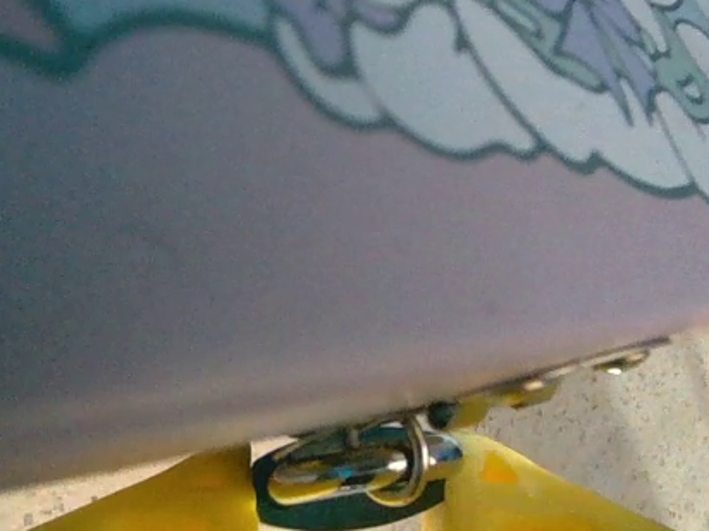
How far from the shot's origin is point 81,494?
0.442 ft

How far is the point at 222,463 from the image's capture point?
0.271ft

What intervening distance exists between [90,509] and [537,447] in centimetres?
20.6

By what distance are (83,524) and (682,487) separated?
0.346 metres

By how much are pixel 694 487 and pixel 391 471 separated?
13.42 inches

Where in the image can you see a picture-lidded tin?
(305, 167)

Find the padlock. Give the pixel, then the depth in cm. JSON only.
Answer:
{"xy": [343, 466], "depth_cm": 7.3}

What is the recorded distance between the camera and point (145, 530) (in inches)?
2.75

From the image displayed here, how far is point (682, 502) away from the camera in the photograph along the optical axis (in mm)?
344

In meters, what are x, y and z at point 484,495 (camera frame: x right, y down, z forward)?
(0.014, 0.025, 0.075)

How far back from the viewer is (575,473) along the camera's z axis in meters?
0.269

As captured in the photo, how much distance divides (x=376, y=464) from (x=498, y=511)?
0.54 inches

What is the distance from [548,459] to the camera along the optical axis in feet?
0.836

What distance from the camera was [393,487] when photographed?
0.252ft

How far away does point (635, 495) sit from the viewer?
0.307 meters

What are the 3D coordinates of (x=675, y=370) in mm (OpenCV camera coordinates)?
(157, 51, 333)
